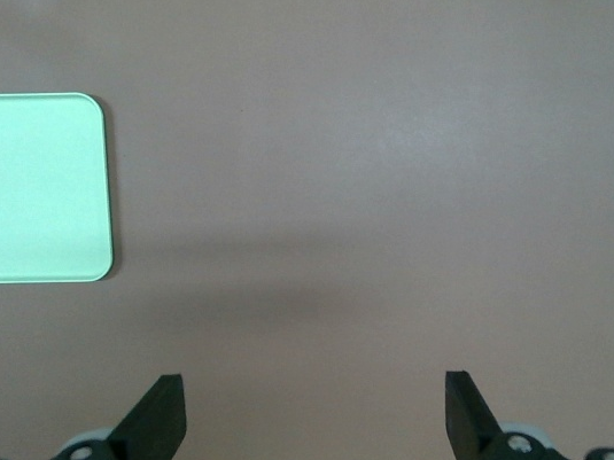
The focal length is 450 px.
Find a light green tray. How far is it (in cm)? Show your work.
Pixel: (41, 201)
Opposite edges: (40, 94), (43, 281)
Span in pixels = √((43 - 40)² + (281 - 94)²) = 187 px
Physical span ≈ 26.6 cm
Depth = focal length · physical span / span in pixels = 450 · 26.6 / 187 = 64.0 cm
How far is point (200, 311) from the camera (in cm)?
64.7
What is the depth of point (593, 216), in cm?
63.0
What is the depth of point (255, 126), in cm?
62.1
